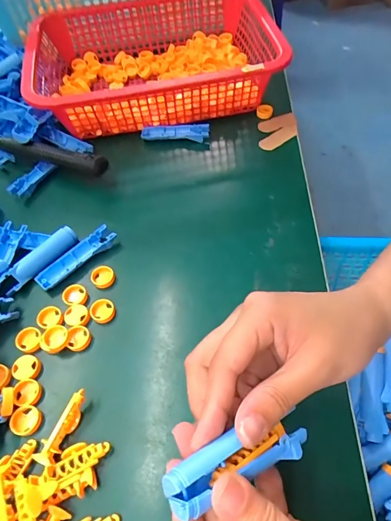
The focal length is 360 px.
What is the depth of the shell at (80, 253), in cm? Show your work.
Endpoints: (39, 286), (113, 232)
Real span: about 8.2 cm
Apparent span = sqrt((113 - 39)^2 + (286 - 232)^2) = 92 px
Depth = focal length * real span / apparent span = 360 * 8.2 / 92 = 32.1 cm
